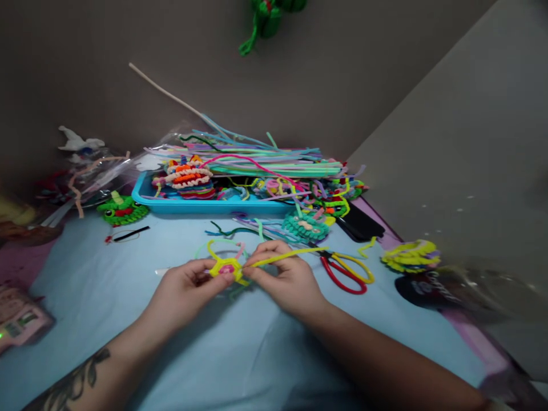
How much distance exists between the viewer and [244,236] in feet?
1.211

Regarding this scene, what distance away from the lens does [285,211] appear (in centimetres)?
41.1

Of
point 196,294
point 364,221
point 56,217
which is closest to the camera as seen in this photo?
point 196,294

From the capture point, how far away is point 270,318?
26.7 centimetres

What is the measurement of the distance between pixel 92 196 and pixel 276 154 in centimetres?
41.7

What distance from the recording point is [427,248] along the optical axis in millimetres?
400

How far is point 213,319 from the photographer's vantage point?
0.793 ft

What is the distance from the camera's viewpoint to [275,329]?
0.261m

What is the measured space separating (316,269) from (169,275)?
27.0cm

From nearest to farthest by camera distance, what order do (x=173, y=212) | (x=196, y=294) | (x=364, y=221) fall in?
1. (x=196, y=294)
2. (x=173, y=212)
3. (x=364, y=221)

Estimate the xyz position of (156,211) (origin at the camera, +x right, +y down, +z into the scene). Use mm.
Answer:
(-254, 16, 343)

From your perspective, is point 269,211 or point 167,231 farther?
point 269,211

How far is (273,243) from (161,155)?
36.5 cm

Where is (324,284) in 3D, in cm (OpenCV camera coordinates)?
(8.4, 18.7, 35.2)

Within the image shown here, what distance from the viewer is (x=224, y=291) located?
279 mm

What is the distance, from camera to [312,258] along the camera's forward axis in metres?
0.383

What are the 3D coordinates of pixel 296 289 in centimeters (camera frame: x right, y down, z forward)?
(2.3, 12.7, 21.8)

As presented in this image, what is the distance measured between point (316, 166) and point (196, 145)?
0.892ft

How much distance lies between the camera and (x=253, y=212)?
15.92 inches

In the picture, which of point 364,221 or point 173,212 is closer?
point 173,212

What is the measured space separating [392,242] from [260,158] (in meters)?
0.392

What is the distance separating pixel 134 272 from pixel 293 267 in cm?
25.4
